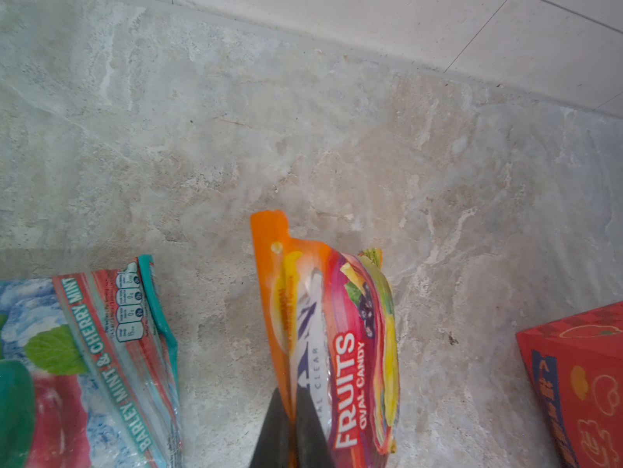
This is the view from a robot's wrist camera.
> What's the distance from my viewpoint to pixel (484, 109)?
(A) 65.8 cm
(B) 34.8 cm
(B)
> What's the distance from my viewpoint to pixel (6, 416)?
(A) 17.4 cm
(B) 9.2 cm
(B)
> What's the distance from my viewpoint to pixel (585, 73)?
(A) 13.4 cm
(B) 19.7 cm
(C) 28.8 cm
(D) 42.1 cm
(D)
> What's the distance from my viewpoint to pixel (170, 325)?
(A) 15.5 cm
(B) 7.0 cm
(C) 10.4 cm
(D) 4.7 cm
(A)
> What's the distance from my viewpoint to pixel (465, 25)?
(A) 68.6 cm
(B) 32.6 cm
(B)
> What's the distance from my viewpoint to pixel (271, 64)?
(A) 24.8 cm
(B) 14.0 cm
(A)
